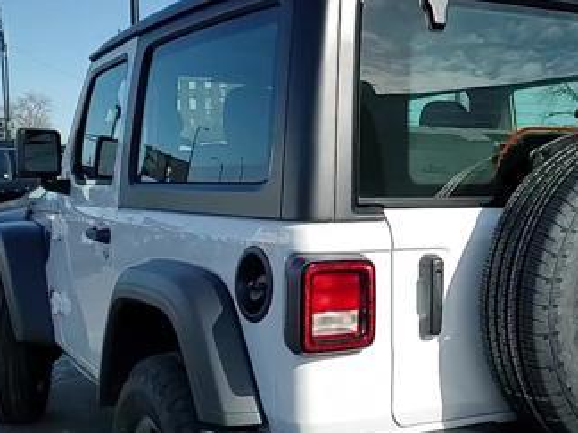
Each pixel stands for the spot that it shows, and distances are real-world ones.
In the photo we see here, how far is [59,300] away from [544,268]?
2738 millimetres

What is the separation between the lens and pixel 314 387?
213cm

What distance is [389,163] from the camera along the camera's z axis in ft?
7.64

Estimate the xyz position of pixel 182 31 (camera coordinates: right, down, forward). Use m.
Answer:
(-0.36, -0.63, 3.00)

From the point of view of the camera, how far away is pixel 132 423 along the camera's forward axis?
2780 millimetres

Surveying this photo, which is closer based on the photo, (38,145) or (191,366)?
(191,366)

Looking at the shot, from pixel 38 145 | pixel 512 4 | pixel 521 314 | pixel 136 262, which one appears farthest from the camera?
pixel 38 145

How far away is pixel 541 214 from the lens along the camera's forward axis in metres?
2.14

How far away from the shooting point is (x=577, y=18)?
2.71 metres

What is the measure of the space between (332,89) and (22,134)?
244 cm

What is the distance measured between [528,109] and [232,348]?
47.1 inches

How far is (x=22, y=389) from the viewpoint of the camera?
15.8 ft

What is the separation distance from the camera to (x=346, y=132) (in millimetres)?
2231

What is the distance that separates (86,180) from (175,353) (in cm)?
142

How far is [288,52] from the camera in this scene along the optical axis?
231 cm

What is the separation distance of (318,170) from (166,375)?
2.73 ft

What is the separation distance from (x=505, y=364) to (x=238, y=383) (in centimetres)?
70

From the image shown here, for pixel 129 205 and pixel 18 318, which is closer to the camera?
pixel 129 205

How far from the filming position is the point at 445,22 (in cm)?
243

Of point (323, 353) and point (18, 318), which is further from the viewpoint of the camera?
point (18, 318)

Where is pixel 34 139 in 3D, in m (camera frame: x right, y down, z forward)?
(-1.20, -0.36, 4.26)

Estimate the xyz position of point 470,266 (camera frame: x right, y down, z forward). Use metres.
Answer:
(0.50, 0.14, 2.32)

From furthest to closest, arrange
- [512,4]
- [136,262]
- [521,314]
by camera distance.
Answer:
[136,262]
[512,4]
[521,314]
